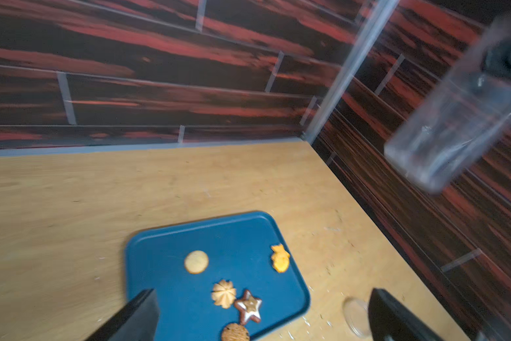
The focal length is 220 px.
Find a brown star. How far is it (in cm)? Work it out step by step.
Location: (248, 305)
Edges: (237, 309), (261, 304)
Size in the image = √((261 − 237)² + (309 − 304)²) = 25 px
Actual size ≈ 4.3 cm
Depth = focal length × actual size / size in the image = 220 × 4.3 / 25 = 37.8 cm
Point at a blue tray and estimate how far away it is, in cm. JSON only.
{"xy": [235, 239], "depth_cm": 46.6}
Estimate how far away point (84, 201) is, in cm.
40.6
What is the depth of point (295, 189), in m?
0.652
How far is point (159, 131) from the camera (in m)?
0.548
